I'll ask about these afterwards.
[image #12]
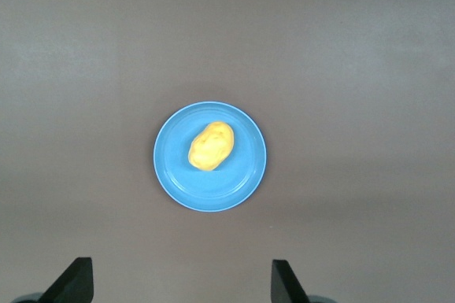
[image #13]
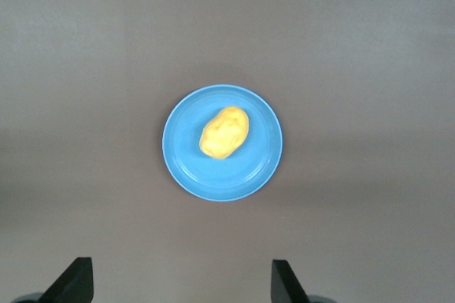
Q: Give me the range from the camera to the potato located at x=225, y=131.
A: Maybe 47.5 cm.
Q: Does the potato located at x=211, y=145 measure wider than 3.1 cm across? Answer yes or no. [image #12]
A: Yes.
